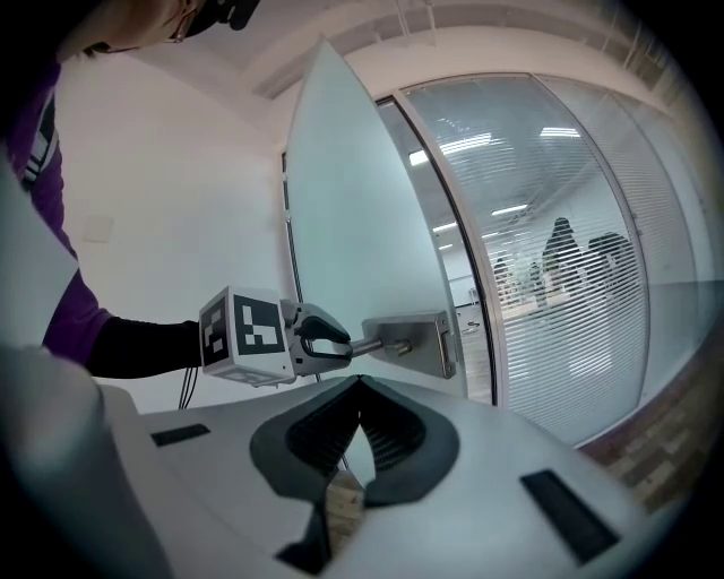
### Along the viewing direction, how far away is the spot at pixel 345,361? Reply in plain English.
Relative to the camera, the spot at pixel 345,361 sits at a depth of 23.8 centimetres.

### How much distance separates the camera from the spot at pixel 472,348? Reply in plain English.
The spot at pixel 472,348 appears at a camera distance of 63.6 centimetres.

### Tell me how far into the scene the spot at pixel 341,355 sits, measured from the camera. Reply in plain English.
In camera coordinates, the spot at pixel 341,355 has a depth of 23.8 centimetres.

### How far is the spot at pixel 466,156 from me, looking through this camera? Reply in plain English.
The distance between the lens and the spot at pixel 466,156 is 61.0 centimetres.

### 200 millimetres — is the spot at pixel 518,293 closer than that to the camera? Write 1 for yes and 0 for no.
0

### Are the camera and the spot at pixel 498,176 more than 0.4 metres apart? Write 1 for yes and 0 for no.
1

